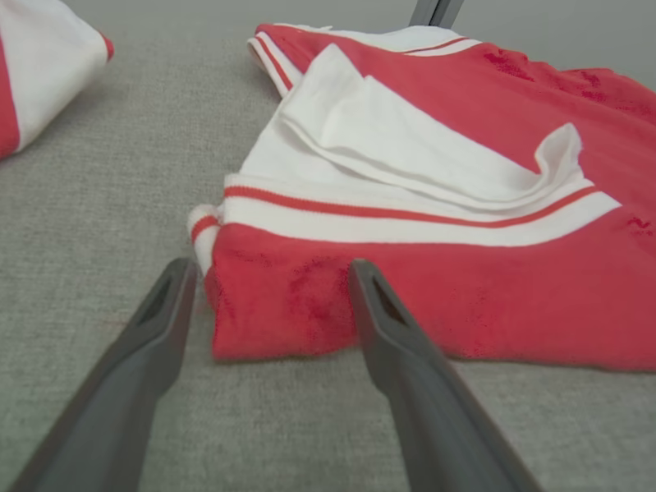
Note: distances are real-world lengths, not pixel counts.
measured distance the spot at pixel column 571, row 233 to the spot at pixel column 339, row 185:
3.6 inches
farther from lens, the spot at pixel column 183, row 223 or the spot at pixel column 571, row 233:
the spot at pixel column 571, row 233
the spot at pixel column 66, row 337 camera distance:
3.9 inches
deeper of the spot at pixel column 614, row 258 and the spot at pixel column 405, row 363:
the spot at pixel column 614, row 258
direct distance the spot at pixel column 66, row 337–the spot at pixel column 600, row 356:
6.3 inches
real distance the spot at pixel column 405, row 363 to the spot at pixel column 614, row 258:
4.9 inches
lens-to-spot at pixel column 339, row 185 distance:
5.7 inches
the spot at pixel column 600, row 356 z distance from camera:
5.3 inches
